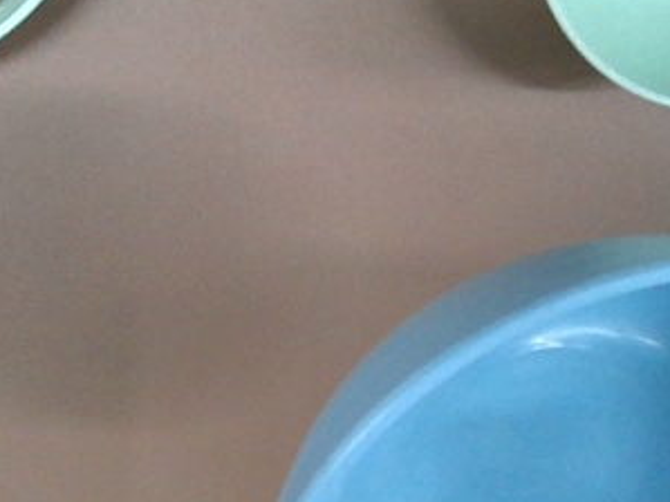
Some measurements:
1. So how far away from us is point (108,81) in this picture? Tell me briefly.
About 33.5 cm.
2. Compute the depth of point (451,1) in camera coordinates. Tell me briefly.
About 33.3 cm from the camera.
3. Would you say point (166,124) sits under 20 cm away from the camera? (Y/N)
N
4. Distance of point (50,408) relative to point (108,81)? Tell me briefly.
About 14.6 cm apart.
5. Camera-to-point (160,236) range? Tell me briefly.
Roughly 35.6 cm.
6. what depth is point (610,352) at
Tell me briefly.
Looks like 18.0 cm.
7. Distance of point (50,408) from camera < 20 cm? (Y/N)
N
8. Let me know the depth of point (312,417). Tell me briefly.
About 38.4 cm.
